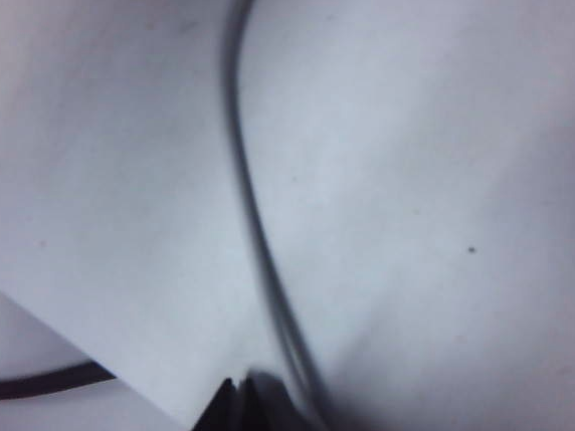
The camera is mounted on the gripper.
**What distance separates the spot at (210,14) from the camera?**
11.1 cm.

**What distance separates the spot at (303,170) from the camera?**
10.0 cm.

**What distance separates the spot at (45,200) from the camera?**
13.5 cm.

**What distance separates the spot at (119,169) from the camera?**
12.3 cm.

